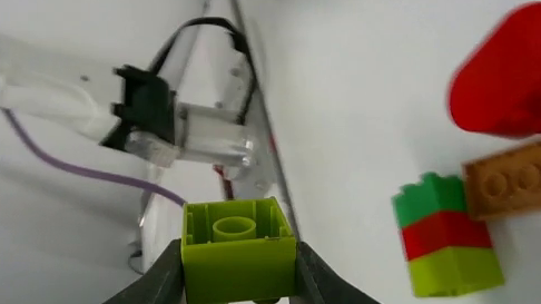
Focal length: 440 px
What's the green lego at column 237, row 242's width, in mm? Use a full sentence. Measured across, the green lego at column 237, row 242 comes to 33mm.
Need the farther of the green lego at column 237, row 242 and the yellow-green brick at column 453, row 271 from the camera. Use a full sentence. Measured from the camera, the farther of the green lego at column 237, row 242 and the yellow-green brick at column 453, row 271 is the yellow-green brick.
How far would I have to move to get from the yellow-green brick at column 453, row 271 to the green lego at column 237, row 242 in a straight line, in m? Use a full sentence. The distance separating the yellow-green brick at column 453, row 271 and the green lego at column 237, row 242 is roughly 0.133m.
